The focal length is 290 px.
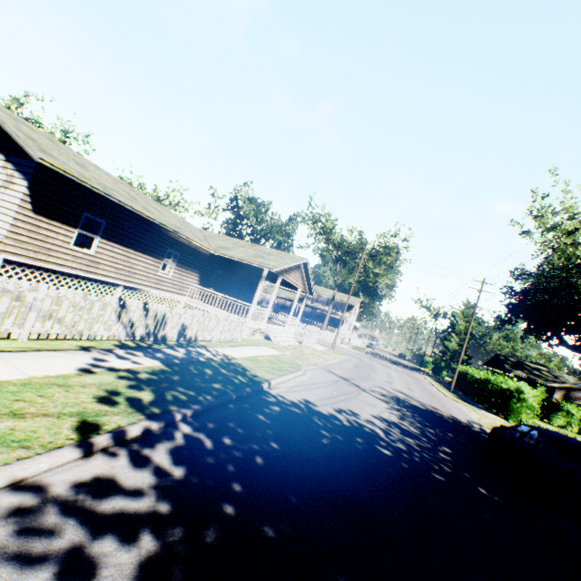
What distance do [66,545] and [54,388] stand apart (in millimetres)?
2884

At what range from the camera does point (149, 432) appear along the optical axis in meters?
4.54

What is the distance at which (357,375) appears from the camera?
1847cm

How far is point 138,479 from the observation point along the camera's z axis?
3.50 meters

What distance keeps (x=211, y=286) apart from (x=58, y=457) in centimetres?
2805

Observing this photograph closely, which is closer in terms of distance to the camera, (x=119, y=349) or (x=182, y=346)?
(x=119, y=349)

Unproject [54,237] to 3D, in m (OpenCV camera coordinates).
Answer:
(-9.22, -2.08, 11.38)

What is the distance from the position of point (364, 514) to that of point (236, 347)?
980 cm

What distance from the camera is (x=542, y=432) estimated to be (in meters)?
8.62

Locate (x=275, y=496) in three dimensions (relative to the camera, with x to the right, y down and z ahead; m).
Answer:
(-0.21, 2.87, 4.06)

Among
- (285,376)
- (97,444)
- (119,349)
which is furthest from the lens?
(285,376)

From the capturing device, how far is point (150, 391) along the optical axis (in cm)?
571

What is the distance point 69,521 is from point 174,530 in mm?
965

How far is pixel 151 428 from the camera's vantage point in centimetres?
456

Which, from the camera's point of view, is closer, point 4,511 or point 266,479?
point 4,511

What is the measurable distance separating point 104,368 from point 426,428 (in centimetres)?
1076

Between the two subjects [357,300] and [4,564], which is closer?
[4,564]

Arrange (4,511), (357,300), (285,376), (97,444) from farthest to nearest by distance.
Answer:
1. (357,300)
2. (285,376)
3. (97,444)
4. (4,511)

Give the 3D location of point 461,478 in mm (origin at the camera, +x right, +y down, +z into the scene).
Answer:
(4186, 4607, 7105)

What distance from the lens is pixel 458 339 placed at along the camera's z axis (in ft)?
219

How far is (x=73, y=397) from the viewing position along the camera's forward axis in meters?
4.58

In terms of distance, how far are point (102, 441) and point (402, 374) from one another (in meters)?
31.6

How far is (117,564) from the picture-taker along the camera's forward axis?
2.47 m
